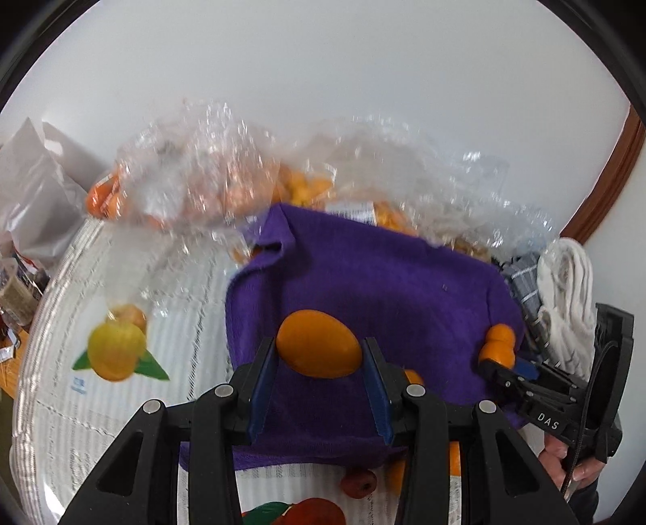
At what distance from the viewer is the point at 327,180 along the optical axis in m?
0.243

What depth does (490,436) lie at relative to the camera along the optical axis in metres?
0.049

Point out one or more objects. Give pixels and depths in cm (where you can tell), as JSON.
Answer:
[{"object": "smooth oval orange fruit", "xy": [319, 343], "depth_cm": 10.6}, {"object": "purple towel", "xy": [384, 283], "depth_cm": 25.3}, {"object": "fruit-print tablecloth", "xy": [81, 384]}]

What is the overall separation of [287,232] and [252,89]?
0.202 meters

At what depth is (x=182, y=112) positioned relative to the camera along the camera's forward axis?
0.595 feet

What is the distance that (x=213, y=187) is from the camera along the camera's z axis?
20.2cm

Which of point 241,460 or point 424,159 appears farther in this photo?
point 424,159

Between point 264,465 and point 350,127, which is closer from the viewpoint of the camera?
point 264,465

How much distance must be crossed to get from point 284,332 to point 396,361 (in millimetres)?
129

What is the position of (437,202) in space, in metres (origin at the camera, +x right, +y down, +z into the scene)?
(0.153, -0.100, 0.288)

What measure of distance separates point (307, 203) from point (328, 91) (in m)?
0.150

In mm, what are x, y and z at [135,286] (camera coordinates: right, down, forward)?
(-156, 6, 169)

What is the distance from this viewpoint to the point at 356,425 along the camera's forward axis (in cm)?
15.5

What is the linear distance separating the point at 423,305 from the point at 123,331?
28.2 cm

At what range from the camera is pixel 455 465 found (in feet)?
0.397

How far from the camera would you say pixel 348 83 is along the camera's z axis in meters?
0.228

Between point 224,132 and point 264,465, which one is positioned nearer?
point 264,465

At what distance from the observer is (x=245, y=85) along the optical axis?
0.221 metres
